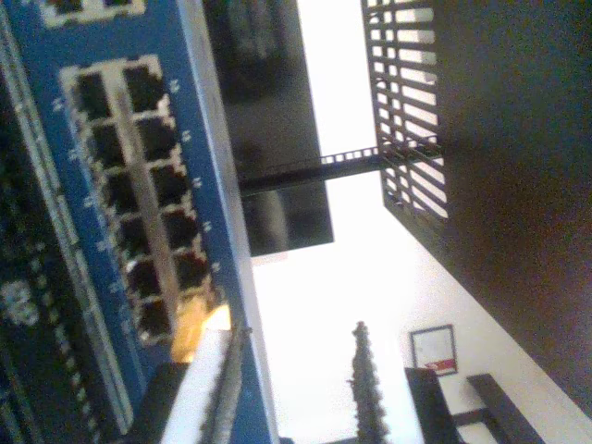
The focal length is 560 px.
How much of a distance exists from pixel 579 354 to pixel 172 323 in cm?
19.7

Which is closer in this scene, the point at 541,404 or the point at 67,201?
the point at 67,201

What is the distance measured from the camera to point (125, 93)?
15.3cm

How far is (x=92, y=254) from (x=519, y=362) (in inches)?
136.83

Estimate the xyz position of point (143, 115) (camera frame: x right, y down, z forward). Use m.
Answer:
(-0.044, -0.029, 0.155)

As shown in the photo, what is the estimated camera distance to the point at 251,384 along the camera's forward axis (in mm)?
189

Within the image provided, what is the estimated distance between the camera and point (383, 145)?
0.567 m

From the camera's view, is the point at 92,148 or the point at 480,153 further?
the point at 480,153

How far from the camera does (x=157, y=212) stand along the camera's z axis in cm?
16.6

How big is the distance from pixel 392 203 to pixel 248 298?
1.294 feet

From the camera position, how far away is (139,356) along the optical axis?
0.180 meters

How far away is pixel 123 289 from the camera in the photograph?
0.172 m

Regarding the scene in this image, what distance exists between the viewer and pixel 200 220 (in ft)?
0.554

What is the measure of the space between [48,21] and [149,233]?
0.204 ft

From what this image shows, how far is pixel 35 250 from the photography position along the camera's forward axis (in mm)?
154

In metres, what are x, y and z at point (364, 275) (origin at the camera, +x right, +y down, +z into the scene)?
(0.321, 0.284, 2.911)

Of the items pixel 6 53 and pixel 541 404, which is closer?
pixel 6 53

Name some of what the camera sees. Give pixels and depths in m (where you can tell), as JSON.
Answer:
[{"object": "blue switch", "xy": [140, 203], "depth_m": 0.164}, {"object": "cable", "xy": [200, 324]}]
